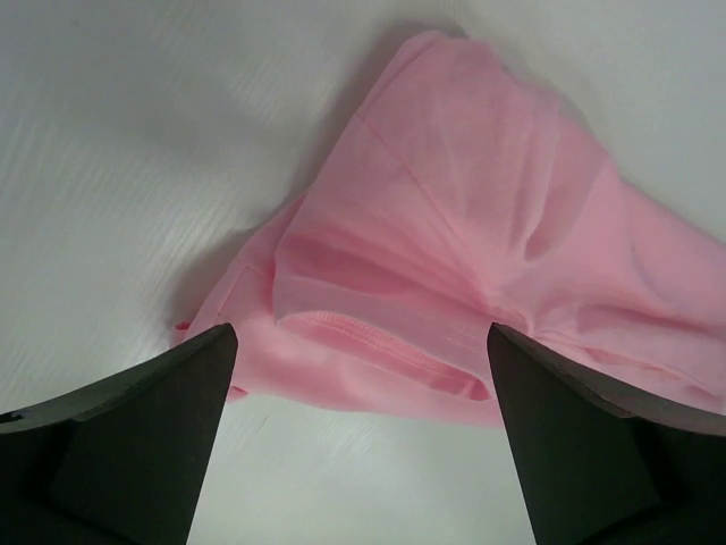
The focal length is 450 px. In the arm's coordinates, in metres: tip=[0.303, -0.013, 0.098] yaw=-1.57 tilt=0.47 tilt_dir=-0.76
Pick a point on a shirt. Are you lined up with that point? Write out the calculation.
Shirt: at (477, 261)
Spot straight below the gripper: (310, 239)
Error right in the image ≈ 0.078 m
Error up in the image ≈ -0.015 m
Image right, in the arm's axes = (cos(yaw), sin(yaw)) = (cos(-1.57), sin(-1.57)) = (0.001, -1.000)
Image up, in the arm's axes = (-sin(yaw), cos(yaw)) = (1.000, 0.001)
Move = error right × image right + error up × image up = 0.078 × (0.001, -1.000) + (-0.015) × (1.000, 0.001) = (-0.015, -0.078) m
Goal = tip + move = (0.303, -0.013) + (-0.015, -0.078) = (0.288, -0.091) m
Distance to move = √((-0.015)² + (-0.078)²) = 0.079 m
Lined up (within 0.02 m)? 0.079 ≥ 0.02, so no
